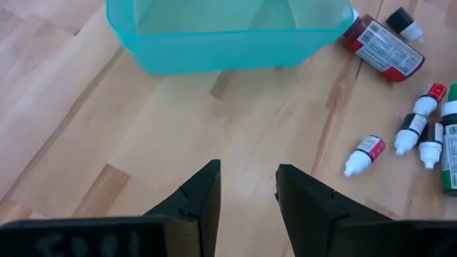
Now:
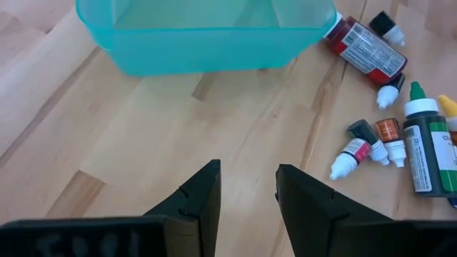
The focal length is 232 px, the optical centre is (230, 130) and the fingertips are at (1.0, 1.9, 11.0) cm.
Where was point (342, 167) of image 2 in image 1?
[356, 164]
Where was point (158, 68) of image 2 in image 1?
[179, 68]
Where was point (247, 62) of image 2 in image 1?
[263, 61]
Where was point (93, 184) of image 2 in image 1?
[120, 177]
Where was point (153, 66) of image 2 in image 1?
[174, 66]
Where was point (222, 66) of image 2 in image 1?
[239, 65]
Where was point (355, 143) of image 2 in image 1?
[369, 140]
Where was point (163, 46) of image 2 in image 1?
[185, 48]
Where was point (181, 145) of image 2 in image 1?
[200, 142]
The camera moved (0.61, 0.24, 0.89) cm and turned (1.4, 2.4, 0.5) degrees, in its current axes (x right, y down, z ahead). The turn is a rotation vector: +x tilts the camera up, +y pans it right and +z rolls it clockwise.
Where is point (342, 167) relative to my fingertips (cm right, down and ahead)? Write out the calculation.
In image 1: (356, 164)
Lens distortion: small
With the camera's turn undone = (356, 164) rotated by (-1.4, -2.4, -0.5) degrees = (344, 168)
Parallax in x = 344 - 342 = 2 px, too small to triangulate
Depth by eye: about 20.6 cm
Right of the camera = (x - centre x) * depth / focal length = (342 - 230) * 20.6 / 232 = 9.9 cm
Down from the camera = (y - centre y) * depth / focal length = (167 - 130) * 20.6 / 232 = 3.3 cm
Offset = (right, down, depth) - fingertips = (9.9, 3.3, 20.6) - (1.0, 1.9, 11.0) = (8.9, 1.4, 9.6) cm
Between the fingers? no
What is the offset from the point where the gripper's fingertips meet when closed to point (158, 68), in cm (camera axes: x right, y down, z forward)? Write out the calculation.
In image 1: (179, 68)
Lens distortion: small, but the parallax is too slight for a reliable depth
Depth by eye: about 20.0 cm
Right of the camera = (x - centre x) * depth / focal length = (158 - 230) * 20.0 / 232 = -6.2 cm
Down from the camera = (y - centre y) * depth / focal length = (68 - 130) * 20.0 / 232 = -5.3 cm
Offset = (right, down, depth) - fingertips = (-6.2, -5.3, 20.0) - (1.0, 1.9, 11.0) = (-7.2, -7.2, 9.0) cm
Between the fingers? no
